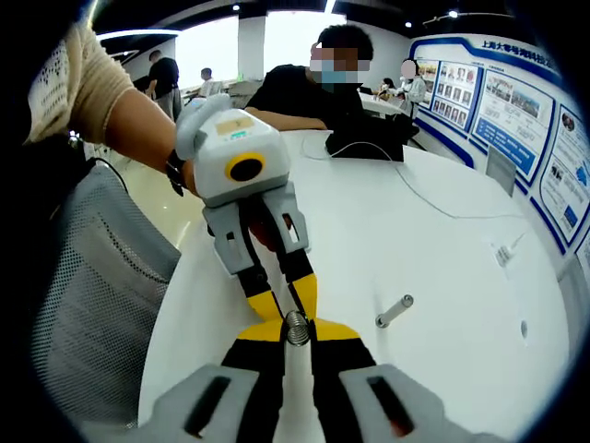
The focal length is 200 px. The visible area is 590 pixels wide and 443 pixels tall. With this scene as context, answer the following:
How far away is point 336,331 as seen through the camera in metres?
0.08

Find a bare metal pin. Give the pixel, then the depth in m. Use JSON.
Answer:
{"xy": [395, 311], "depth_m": 0.153}

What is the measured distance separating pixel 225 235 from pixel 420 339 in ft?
0.77

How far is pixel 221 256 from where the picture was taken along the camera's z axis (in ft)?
0.48

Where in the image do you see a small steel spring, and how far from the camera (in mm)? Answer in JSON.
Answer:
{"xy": [295, 327], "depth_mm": 115}

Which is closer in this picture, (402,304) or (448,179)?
(402,304)

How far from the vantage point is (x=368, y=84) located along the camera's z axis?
3.12 meters

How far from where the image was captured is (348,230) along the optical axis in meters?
0.28

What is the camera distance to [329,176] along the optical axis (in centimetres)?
38.3

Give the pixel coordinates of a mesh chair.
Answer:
(101, 277)

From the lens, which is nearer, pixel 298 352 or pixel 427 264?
pixel 298 352

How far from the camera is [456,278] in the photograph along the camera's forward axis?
8.62 inches

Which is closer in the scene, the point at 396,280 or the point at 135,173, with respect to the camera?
the point at 396,280

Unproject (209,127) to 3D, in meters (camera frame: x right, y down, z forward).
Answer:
(-0.061, -0.068, 0.110)

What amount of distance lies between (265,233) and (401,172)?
41.2cm

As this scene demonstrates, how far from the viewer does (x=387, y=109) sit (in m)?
1.58

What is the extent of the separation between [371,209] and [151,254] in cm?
34.3

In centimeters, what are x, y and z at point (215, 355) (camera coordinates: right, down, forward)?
(-8.1, 12.5, 14.7)

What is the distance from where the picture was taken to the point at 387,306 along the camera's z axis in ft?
0.64

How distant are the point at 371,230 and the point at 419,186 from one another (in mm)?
233
